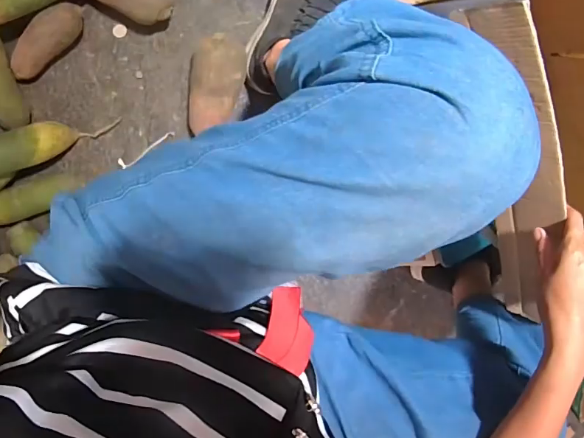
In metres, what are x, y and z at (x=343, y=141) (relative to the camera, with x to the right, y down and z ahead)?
(0.028, -0.039, 0.231)

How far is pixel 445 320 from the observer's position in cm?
81.9

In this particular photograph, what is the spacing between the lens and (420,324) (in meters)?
0.827

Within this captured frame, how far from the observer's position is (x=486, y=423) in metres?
0.377

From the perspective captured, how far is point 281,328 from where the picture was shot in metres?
0.352

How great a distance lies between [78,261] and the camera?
1.048ft

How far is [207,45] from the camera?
1.801ft

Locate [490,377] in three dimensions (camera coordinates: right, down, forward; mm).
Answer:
(217, 154, 422)

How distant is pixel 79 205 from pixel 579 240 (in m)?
0.440

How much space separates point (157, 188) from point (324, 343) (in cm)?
26.3

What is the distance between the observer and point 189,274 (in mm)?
298

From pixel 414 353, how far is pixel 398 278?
345 millimetres

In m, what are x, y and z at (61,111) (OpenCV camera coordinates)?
(-0.336, -0.170, 0.604)

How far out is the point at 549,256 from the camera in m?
0.374

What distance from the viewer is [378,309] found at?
0.823 m
